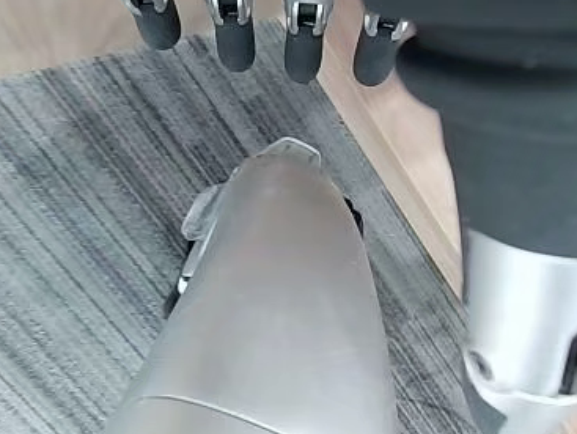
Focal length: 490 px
Checking pixel <439, 301> against pixel <540, 371>, the farther from the camera turns out to be pixel <439, 301>.
Measured from the camera, the closer of pixel <441, 279> and pixel <343, 332> is pixel <343, 332>.
The vector from pixel <343, 332> to pixel <379, 285> has a length of 57.1 centimeters.
